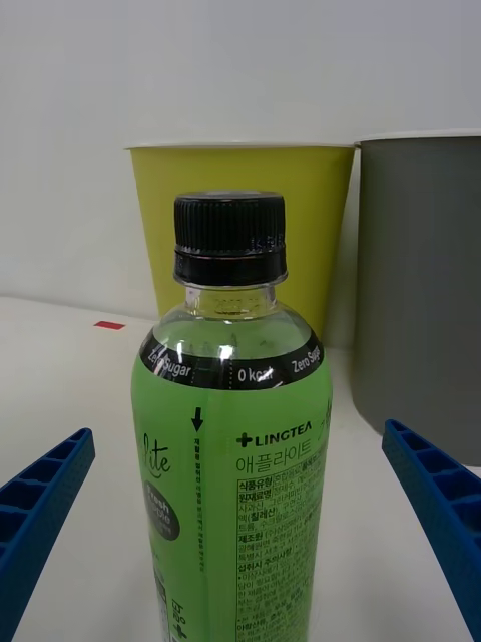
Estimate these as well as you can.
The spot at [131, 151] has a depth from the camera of 0.309 m.
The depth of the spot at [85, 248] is 0.590 m.
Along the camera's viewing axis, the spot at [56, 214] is 0.583 m out.
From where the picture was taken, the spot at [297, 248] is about 0.310 m away.
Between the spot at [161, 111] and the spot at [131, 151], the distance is 0.199 m.
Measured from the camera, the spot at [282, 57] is 0.403 m away.
